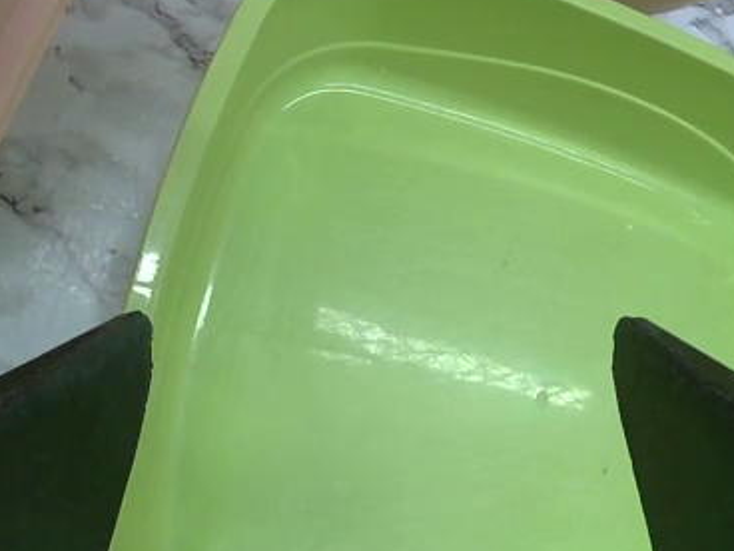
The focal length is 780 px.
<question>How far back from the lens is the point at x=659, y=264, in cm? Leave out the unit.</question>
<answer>37.4</answer>
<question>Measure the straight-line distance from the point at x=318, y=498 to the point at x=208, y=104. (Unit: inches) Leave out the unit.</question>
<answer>6.2</answer>
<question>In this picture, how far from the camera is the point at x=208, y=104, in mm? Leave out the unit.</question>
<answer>220</answer>
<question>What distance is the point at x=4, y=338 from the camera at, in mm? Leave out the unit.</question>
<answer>271</answer>
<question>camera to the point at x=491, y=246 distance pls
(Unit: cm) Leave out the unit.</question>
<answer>34.1</answer>
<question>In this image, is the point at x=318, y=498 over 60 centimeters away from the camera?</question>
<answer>No.</answer>
